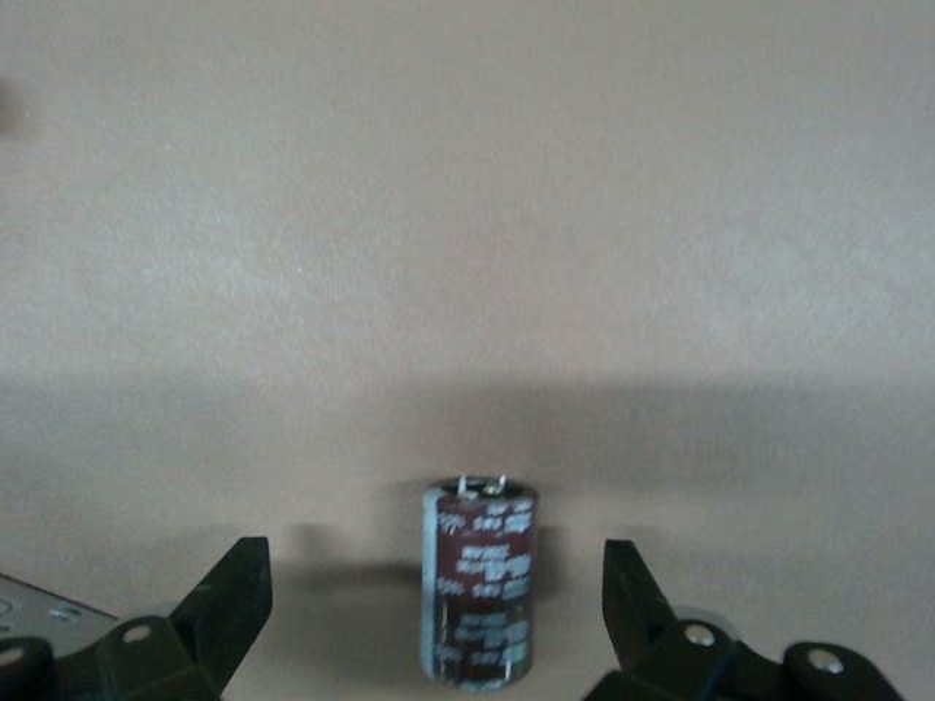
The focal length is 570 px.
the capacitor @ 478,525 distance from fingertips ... 1.5 in.
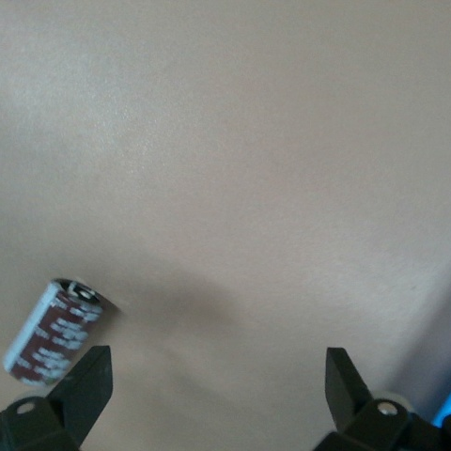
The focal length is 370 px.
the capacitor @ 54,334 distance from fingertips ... 3.2 in.
